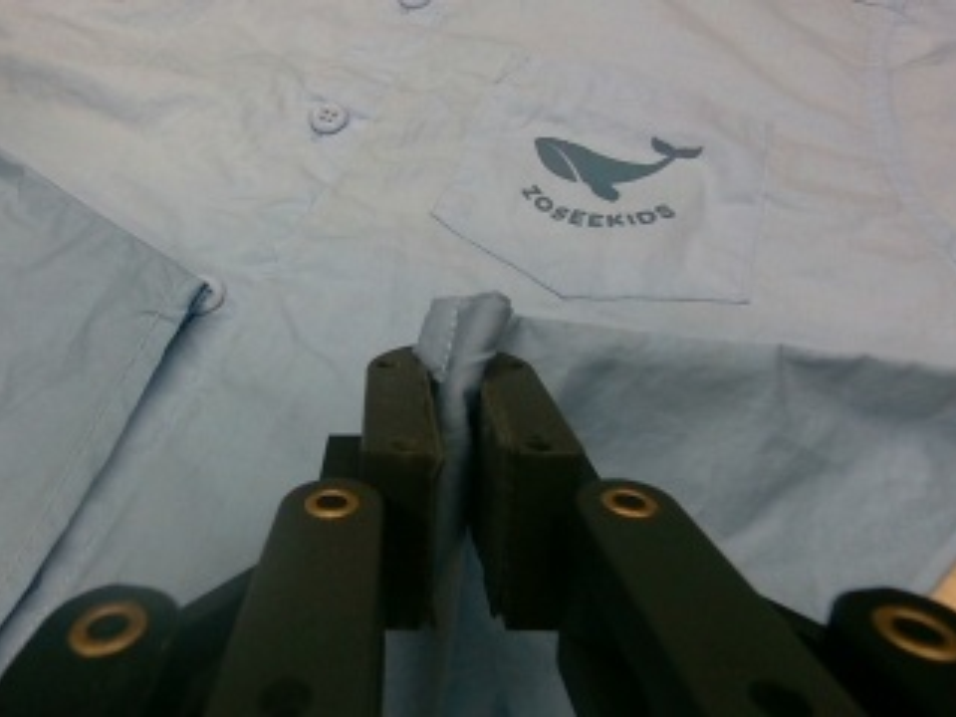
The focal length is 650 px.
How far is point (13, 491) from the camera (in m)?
0.140
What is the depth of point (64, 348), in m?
0.160
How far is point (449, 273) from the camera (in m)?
0.172
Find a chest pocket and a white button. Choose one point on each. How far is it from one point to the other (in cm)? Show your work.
Chest pocket: at (604, 186), depth ≈ 19.0 cm
White button: at (330, 115), depth ≈ 20.7 cm
Difference across the image ≈ 8.6 cm
Depth difference = 20.7 − 19.0 = 1.7 cm
Total distance = √(difference across the image² + depth difference²) = √(8.6² + 1.7²) = 8.8 cm
